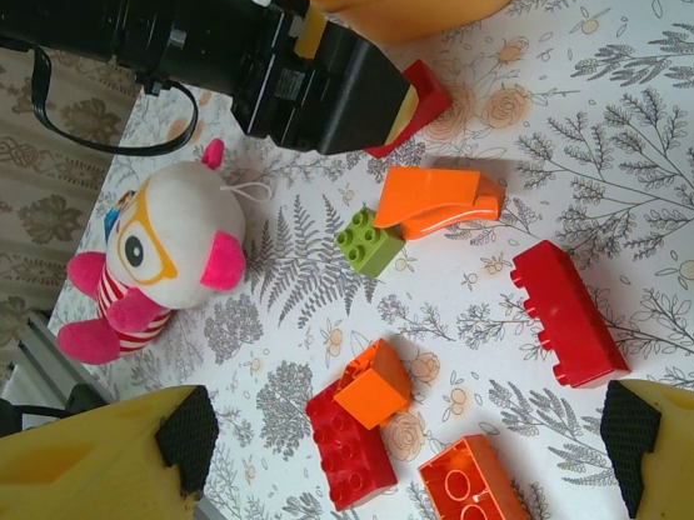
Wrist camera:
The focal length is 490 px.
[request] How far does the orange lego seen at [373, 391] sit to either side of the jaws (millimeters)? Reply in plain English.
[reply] To line the gripper up with the orange lego seen at [373, 391], it needs to move 17 millimeters left.
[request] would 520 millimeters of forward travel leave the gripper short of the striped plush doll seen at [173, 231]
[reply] no
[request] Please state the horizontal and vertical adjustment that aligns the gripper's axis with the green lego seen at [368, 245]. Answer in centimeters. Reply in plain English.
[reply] The in-plane displacement from the gripper axis to the green lego seen at [368, 245] amounts to 2.2 centimeters left and 7.1 centimeters down.
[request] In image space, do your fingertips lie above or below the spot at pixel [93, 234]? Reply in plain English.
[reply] In the picture, the fingertips are below the spot at pixel [93, 234].
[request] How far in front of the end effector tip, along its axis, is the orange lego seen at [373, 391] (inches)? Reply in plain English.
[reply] Measured along the approach axis, the fingertips are short of the orange lego seen at [373, 391] by 5.2 inches.
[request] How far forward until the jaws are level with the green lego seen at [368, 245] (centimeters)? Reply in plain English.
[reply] In the pointing direction, the distance still to close between the jaws and the green lego seen at [368, 245] is 19.9 centimeters.
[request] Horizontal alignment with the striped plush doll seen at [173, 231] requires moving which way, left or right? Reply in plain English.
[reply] With respect to the fingers, the striped plush doll seen at [173, 231] is located on the left.
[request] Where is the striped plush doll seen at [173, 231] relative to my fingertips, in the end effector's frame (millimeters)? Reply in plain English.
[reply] Using the gripper's own axes, the move from the fingertips to the striped plush doll seen at [173, 231] is 163 millimeters left, 82 millimeters down and 240 millimeters forward.
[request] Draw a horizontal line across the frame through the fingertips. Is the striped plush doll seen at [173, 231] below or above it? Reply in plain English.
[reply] The striped plush doll seen at [173, 231] appears above the fingertips in the frame.
